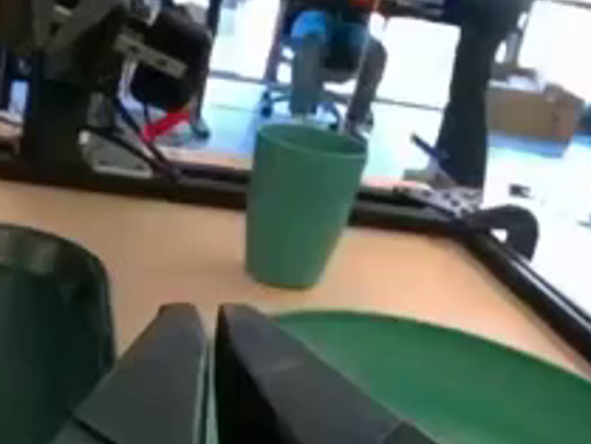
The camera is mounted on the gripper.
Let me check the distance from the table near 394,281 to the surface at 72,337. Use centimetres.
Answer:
Just about 29.0 cm.
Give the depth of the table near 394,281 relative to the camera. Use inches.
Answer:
Somewhere near 28.3 in.
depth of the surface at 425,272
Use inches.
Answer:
29.4 in from the camera.
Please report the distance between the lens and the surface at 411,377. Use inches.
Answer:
20.4 in, roughly.
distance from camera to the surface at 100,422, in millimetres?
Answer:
Close to 73 mm.
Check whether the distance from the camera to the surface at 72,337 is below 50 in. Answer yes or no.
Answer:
yes
